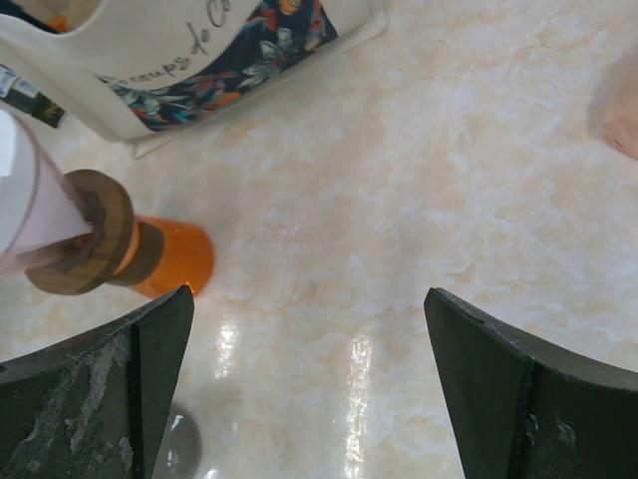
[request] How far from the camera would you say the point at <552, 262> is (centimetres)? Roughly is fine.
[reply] approx. 33cm
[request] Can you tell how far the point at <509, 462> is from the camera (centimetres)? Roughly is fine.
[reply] approx. 9cm
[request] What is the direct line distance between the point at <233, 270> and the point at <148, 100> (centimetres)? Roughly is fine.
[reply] approx. 19cm
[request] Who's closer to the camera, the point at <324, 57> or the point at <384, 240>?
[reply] the point at <384, 240>
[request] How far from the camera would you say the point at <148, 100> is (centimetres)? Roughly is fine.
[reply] approx. 39cm
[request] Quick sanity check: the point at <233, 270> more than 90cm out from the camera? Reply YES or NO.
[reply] NO
